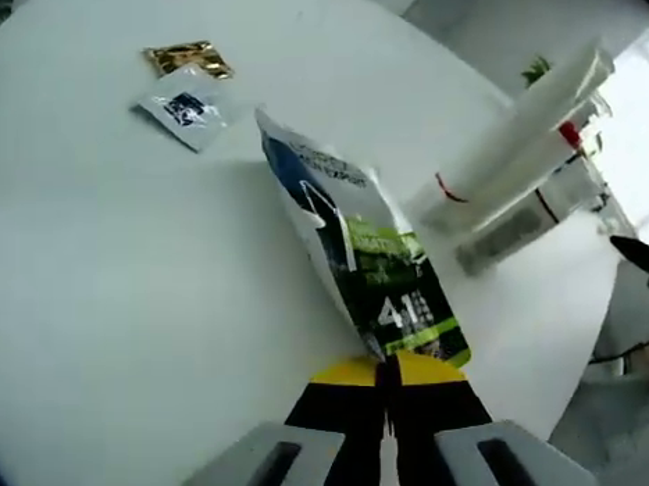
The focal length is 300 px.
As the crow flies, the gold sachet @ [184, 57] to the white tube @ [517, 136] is 25 cm.
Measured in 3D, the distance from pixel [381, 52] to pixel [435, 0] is 309 cm.
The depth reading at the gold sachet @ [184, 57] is 18 cm.
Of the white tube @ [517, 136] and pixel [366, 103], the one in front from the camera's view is the white tube @ [517, 136].
